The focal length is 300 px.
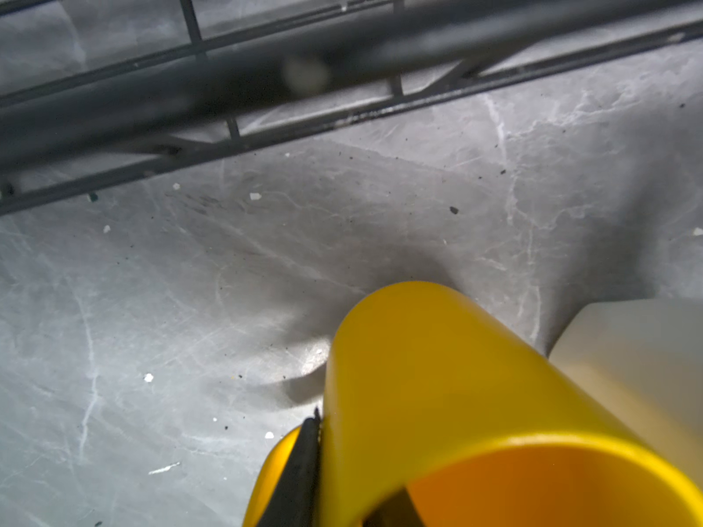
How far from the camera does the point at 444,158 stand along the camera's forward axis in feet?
0.456

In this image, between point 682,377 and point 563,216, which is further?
point 563,216

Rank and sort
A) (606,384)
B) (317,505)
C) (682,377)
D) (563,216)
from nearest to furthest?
(317,505), (682,377), (606,384), (563,216)

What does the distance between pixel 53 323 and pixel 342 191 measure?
0.518 feet

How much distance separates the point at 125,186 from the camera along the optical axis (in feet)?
0.439

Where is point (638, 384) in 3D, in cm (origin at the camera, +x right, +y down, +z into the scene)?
(10.0, 4.0, 10.6)

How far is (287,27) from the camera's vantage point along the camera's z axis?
12.7 centimetres

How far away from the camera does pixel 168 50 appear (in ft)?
0.411

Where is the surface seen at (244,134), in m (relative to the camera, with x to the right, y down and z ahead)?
(-0.049, -0.055, 0.133)

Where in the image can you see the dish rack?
[210, 82]

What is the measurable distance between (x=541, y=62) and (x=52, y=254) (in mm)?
242

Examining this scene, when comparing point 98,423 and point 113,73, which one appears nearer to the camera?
point 113,73

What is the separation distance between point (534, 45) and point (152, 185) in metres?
0.182

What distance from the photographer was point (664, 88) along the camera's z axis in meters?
0.139

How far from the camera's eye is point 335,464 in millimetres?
63

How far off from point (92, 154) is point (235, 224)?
0.070m

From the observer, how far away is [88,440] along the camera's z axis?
0.505 feet

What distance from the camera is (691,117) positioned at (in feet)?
0.465
